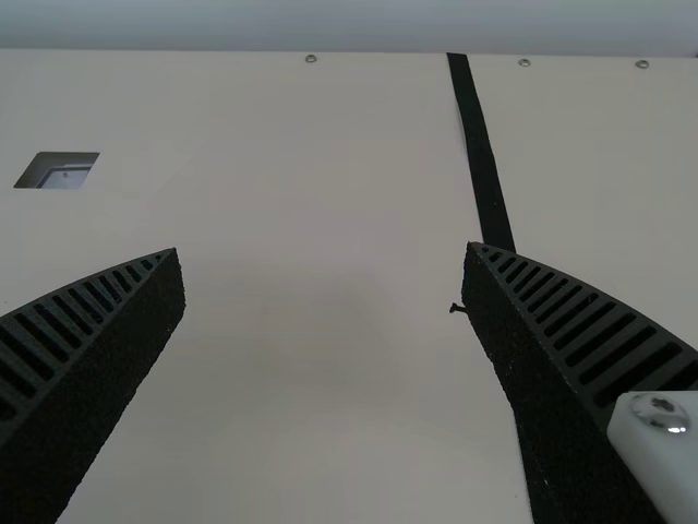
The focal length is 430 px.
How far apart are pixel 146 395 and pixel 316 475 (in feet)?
0.395

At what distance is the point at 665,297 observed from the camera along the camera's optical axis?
31.4 centimetres

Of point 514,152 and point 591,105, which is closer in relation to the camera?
point 514,152

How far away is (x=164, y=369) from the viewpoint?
28.3cm

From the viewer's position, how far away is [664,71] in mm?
500

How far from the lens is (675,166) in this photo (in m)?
0.401

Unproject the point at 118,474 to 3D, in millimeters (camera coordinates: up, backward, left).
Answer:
(-123, -245, 134)

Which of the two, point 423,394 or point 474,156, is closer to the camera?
point 423,394

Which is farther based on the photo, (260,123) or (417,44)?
(417,44)

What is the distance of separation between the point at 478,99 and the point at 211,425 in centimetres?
41.2

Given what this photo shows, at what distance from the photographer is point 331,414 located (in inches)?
10.41

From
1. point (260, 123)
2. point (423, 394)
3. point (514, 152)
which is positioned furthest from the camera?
point (260, 123)

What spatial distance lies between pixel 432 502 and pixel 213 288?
8.08 inches

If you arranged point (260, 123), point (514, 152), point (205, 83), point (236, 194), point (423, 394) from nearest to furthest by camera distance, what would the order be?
point (423, 394) → point (236, 194) → point (514, 152) → point (260, 123) → point (205, 83)

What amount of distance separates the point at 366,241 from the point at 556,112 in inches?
10.68

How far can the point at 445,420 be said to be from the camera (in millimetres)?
262

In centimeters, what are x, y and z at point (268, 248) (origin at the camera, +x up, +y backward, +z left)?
(1.1, -34.4, 6.5)

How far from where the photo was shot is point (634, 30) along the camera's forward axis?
1.753 ft

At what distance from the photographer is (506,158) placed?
0.407 m

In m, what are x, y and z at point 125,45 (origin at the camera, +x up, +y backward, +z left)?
(0.294, -0.576, 0.304)

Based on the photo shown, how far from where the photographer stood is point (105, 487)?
24.1cm

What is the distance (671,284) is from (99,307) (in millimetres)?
375

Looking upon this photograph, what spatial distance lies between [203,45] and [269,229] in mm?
366
